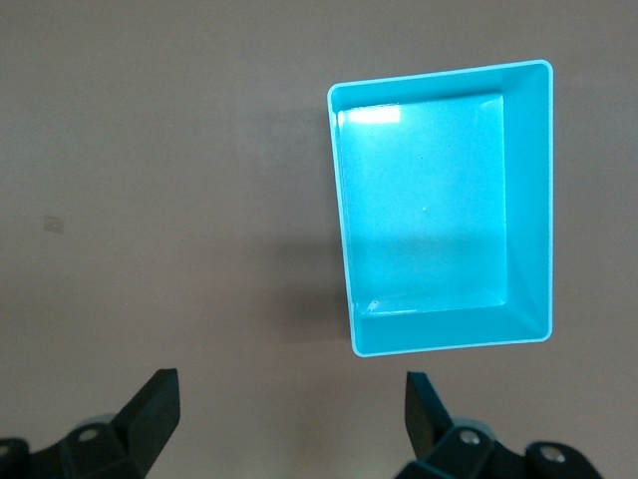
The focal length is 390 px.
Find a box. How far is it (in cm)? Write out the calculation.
Position in the image: (528, 200)
Endpoints: (438, 73), (463, 347)
Apparent size = √((463 - 438)² + (347 - 73)²) = 275 px
Physical size ≈ 32.0 cm
Depth = focal length · physical size / apparent size = 390 · 32.0 / 275 = 45.4 cm
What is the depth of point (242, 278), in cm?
56.0
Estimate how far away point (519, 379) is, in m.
0.57
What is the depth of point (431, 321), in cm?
53.1
